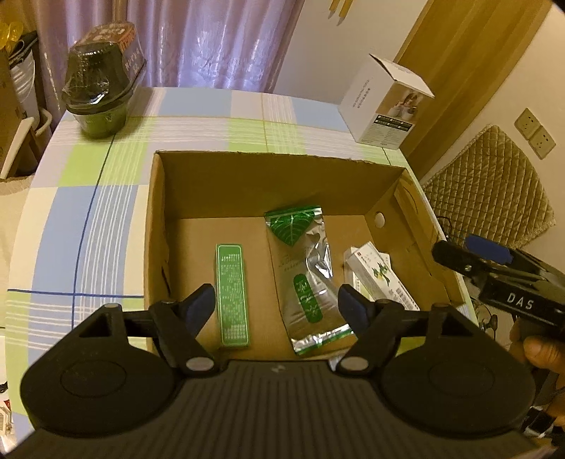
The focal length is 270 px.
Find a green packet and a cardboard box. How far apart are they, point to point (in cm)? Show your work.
Green packet: at (307, 292), depth ≈ 30.4 cm
Cardboard box: at (379, 109), depth ≈ 48.5 cm
Offset in the image plane ≈ 36.8 cm
Depth offset = 48.5 - 30.4 = 18.1 cm
Straight-line distance = √(offset in the image plane² + depth offset²) = √(36.8² + 18.1²) = 41.0 cm
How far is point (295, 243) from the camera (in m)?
0.338
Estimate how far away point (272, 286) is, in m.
0.339
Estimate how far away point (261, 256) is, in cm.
35.8
